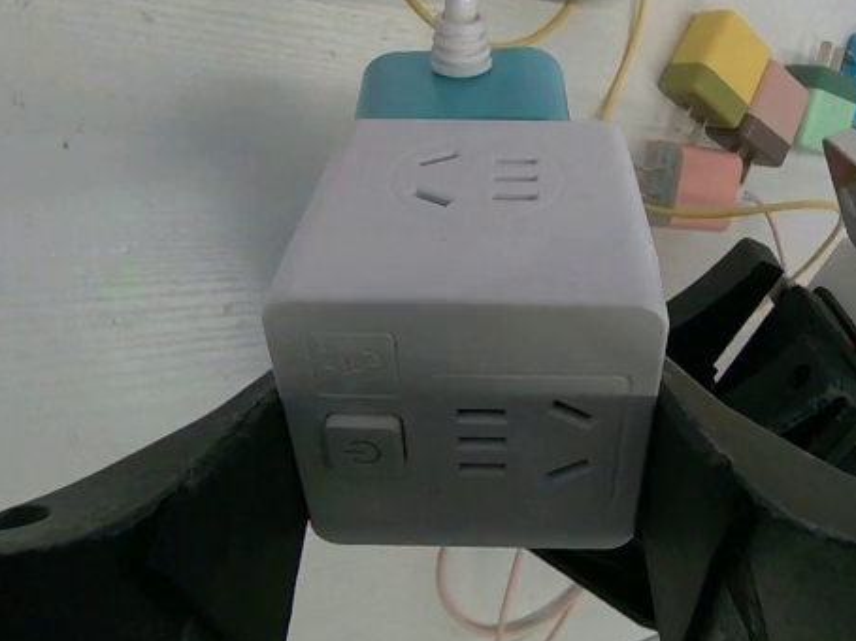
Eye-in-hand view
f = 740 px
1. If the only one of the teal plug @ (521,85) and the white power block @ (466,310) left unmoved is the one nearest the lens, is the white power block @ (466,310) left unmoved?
Yes.
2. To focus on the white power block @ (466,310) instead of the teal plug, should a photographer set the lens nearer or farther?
Nearer.
